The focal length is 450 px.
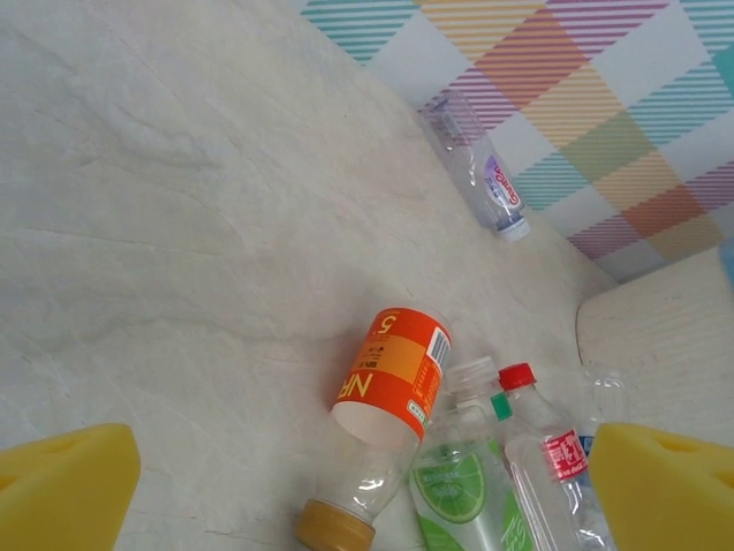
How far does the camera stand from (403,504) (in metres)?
0.307

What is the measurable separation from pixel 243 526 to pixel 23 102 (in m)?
0.254

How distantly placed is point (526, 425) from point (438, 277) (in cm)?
15.3

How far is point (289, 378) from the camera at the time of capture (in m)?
0.285

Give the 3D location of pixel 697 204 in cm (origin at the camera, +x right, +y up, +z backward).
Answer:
(48.1, 10.3, -65.8)

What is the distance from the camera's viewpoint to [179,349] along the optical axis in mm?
245

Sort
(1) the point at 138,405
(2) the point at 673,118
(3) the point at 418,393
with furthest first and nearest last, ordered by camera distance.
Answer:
(2) the point at 673,118
(3) the point at 418,393
(1) the point at 138,405

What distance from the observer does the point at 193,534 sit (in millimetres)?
215

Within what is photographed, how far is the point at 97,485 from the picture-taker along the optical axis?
0.079 meters

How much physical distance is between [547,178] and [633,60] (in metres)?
0.177

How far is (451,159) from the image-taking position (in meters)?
0.525

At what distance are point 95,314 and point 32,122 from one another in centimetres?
11.1

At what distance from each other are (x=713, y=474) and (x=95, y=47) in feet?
1.161

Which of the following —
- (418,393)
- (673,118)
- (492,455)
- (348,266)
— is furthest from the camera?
(673,118)

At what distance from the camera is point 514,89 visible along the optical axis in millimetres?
524

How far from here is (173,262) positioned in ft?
0.858

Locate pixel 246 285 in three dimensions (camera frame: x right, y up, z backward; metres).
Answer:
(-0.077, -0.006, -0.289)

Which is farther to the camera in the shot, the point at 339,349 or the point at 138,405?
the point at 339,349

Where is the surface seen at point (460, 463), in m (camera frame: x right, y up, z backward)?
(0.058, -0.117, -0.280)

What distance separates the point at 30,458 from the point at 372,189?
370 millimetres

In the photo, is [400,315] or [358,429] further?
[400,315]

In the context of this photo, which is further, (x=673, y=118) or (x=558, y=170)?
(x=558, y=170)

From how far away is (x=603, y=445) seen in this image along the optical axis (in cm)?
9.0
